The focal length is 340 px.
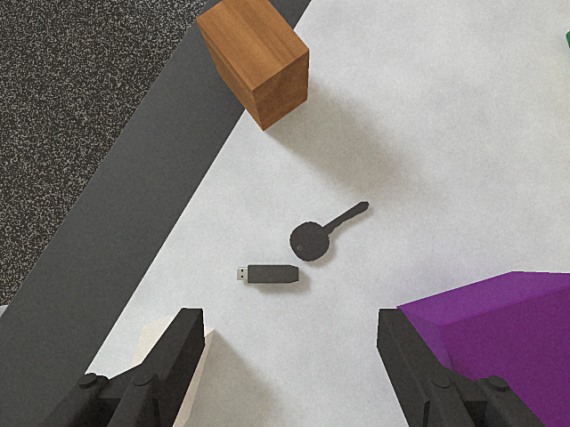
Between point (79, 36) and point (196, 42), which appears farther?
point (79, 36)

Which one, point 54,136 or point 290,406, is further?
point 54,136

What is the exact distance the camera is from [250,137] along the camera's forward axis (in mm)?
230

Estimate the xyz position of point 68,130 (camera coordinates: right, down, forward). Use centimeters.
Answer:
(-59.7, -22.9, 93.6)

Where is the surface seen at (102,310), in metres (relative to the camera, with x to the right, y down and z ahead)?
(-0.117, 0.062, 0.218)

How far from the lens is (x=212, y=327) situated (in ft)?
0.70

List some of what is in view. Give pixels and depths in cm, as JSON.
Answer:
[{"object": "block", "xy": [257, 57], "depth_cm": 17.8}, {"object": "box", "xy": [506, 335], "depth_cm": 14.4}, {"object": "key", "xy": [319, 234], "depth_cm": 21.4}, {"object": "plug", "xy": [268, 273], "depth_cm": 20.9}]

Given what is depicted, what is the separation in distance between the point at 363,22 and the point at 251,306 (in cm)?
20.9

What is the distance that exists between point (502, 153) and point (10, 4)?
1.36 m

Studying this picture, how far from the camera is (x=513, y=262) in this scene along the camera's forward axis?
0.21 meters

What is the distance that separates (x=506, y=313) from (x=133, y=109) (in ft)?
3.28

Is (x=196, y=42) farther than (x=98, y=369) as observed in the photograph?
Yes

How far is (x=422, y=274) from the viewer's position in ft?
0.69

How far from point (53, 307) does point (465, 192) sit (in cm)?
27.5

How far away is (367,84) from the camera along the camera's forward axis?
232 mm

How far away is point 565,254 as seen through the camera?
0.21 metres

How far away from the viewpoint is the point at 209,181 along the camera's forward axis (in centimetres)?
22.7

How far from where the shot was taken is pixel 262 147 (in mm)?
228
